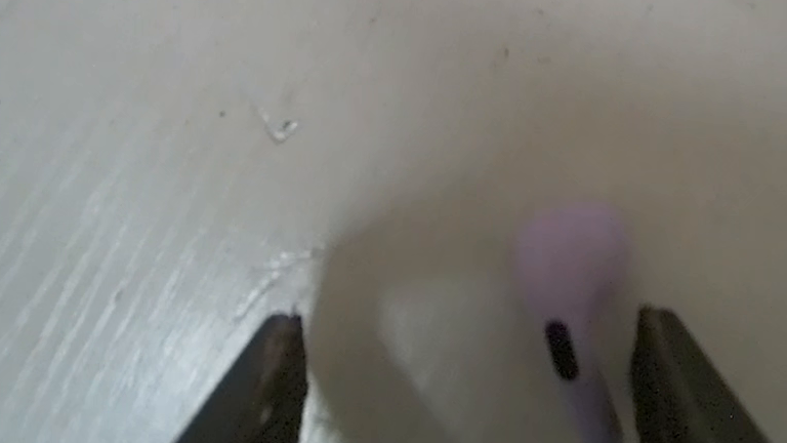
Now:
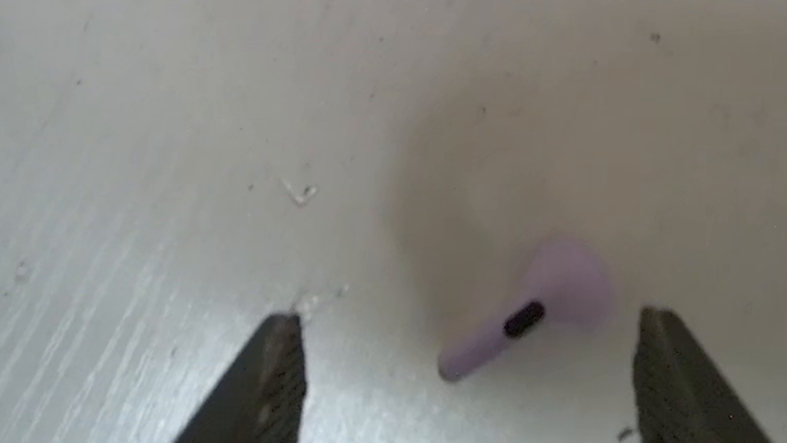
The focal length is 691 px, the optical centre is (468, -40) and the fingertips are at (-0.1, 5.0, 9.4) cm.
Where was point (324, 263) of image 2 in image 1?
[298, 212]
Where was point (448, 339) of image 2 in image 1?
[441, 327]
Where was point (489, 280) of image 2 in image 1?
[493, 260]
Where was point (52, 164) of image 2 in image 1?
[4, 62]
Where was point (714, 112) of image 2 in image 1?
out of view
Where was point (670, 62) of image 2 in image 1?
[746, 16]
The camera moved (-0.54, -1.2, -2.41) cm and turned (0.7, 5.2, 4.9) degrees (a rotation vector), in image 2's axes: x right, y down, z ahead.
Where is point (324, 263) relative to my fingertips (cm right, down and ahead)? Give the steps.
In image 1: (298, 212)
Lens distortion: small
With the camera's turn undone = (298, 212) rotated by (-0.7, -5.2, -4.9) degrees = (252, 245)
Parallax in x = 252 − 324 = -72 px
Pixels from centre = 252 − 468 = -216 px
Depth = (focal length × move right − pixels from centre × move ahead) / parallax = (691 × (-0.54) − (-216) × (-2.41)) / (-72) = (-373.14 − 520.56) / (-72) = -893.7 / (-72) = 12.4 cm
Right of the camera ≈ -2.6 cm
Down from the camera ≈ 5.1 cm
Offset = (right, down, depth) − fingertips = (-2.6, 5.1, 12.4) − (-0.1, 5.0, 9.4) = (-2.5, 0.1, 3.0) cm
Between the fingers? no
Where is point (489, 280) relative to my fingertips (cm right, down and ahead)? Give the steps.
In image 1: (493, 260)
Lens distortion: small
With the camera's turn undone = (493, 260) rotated by (-0.7, -5.2, -4.9) degrees = (456, 269)
Parallax in x = 456 − 489 = -33 px
Pixels from centre = 456 − 468 = -12 px
Depth = (focal length × move right − pixels from centre × move ahead) / parallax = (691 × (-0.54) − (-12) × (-2.41)) / (-33) = (-373.14 − 28.92) / (-33) = -402.06 / (-33) = 12.2 cm
Right of the camera ≈ 0.4 cm
Down from the camera ≈ 5.3 cm
Offset = (right, down, depth) − fingertips = (0.4, 5.3, 12.2) − (-0.1, 5.0, 9.4) = (0.5, 0.3, 2.8) cm
Between the fingers? no
